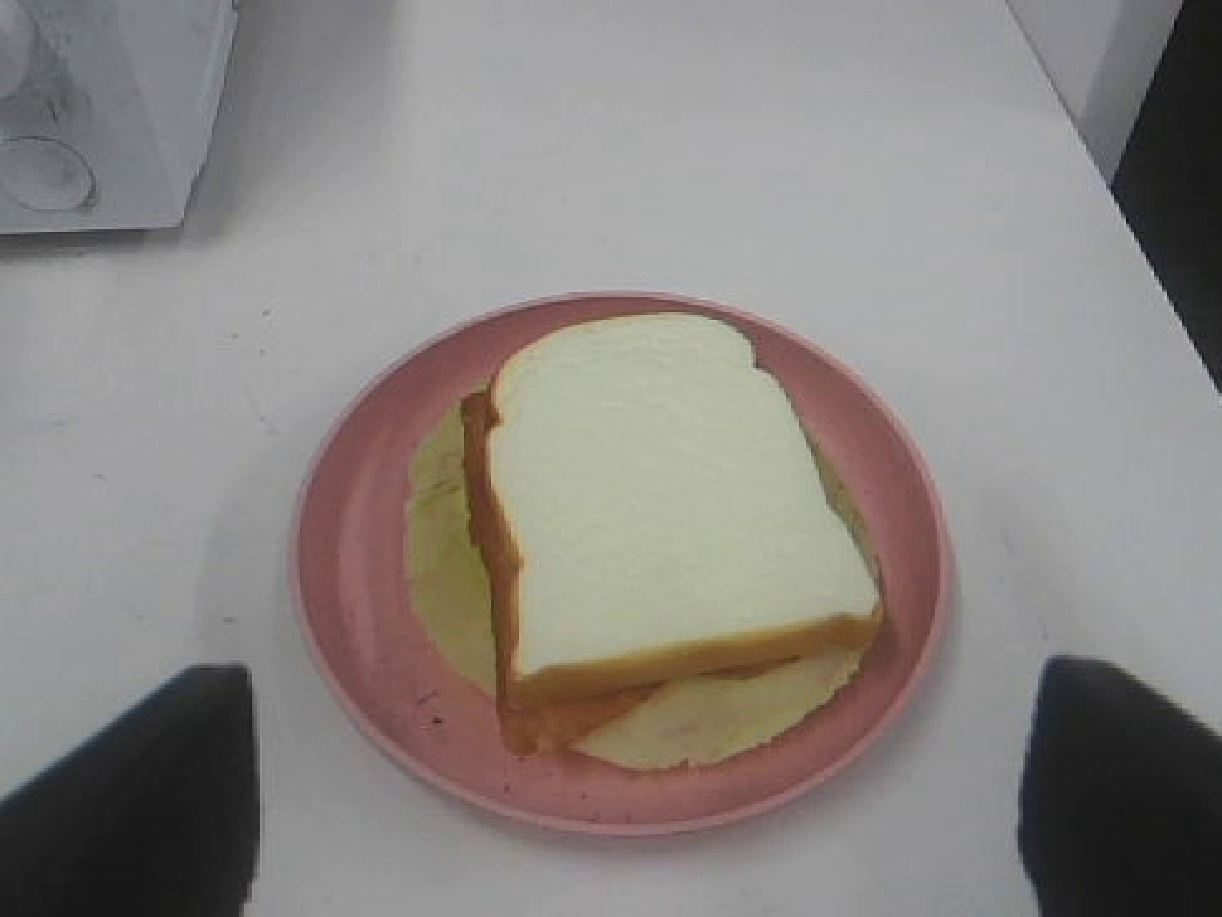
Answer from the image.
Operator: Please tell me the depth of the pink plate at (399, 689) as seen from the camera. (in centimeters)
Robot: 38 centimeters.
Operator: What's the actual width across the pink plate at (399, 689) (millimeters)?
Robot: Probably around 204 millimeters.
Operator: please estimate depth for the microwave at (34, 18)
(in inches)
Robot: About 17 inches.
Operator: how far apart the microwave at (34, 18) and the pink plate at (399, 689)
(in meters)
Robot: 0.26 meters
